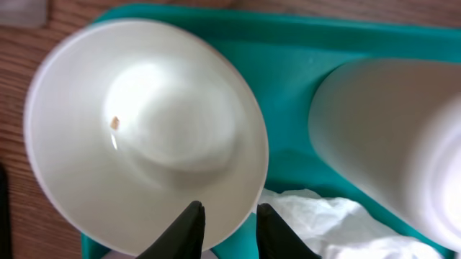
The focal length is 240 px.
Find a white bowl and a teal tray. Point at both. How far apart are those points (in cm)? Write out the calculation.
White bowl: at (145, 128), depth ≈ 15.9 cm
Teal tray: at (284, 50), depth ≈ 14.1 cm
Gap across the image ≈ 10.2 cm
Depth gap = 15.9 − 14.1 = 1.8 cm
Total distance = √(gap across the image² + depth gap²) = √(10.2² + 1.8²) = 10.4 cm
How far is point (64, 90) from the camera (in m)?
0.119
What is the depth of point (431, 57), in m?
0.132
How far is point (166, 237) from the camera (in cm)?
6.5
